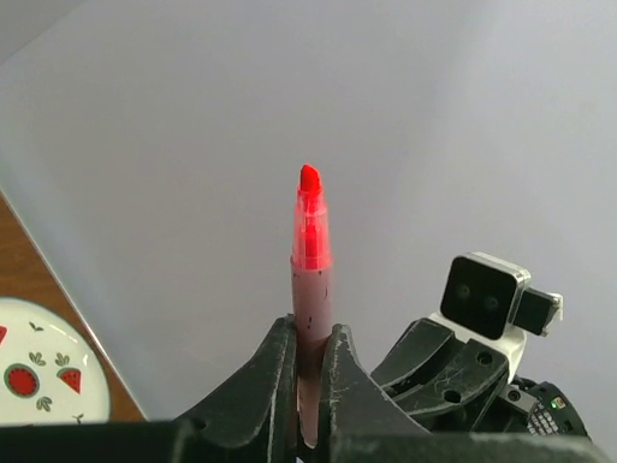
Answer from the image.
Give me the depth of the spot at pixel (224, 350). In m, please. No need to be exact. Format: JSON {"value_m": 0.71}
depth from camera for the pink pen
In m, please. No need to be exact. Format: JSON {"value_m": 0.12}
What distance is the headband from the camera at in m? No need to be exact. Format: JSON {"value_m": null}
So how far is the spot at pixel (119, 37) from the spot at pixel (408, 132) in m? No need to be exact. Format: JSON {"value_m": 0.45}
